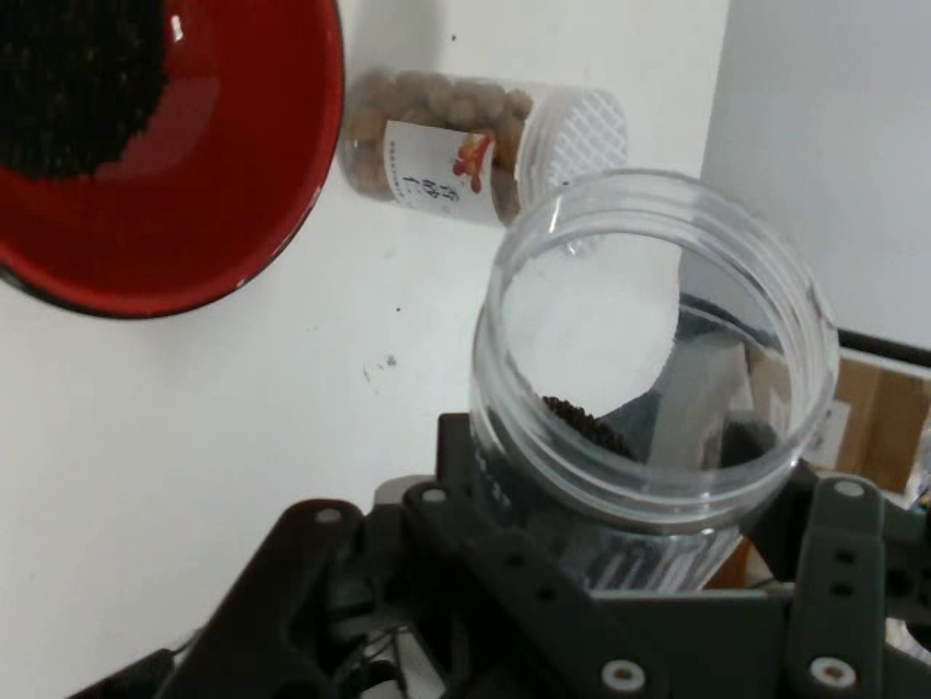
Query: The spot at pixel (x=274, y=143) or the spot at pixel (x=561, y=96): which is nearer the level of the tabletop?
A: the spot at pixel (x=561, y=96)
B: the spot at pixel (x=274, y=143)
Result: B: the spot at pixel (x=274, y=143)
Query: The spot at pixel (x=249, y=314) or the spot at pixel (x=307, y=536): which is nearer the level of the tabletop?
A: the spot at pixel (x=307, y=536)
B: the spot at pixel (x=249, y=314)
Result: B: the spot at pixel (x=249, y=314)
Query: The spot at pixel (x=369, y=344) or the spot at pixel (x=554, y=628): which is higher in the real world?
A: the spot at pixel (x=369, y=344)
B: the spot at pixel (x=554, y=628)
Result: B: the spot at pixel (x=554, y=628)
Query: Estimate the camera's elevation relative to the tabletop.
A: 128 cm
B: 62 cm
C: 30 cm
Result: C: 30 cm
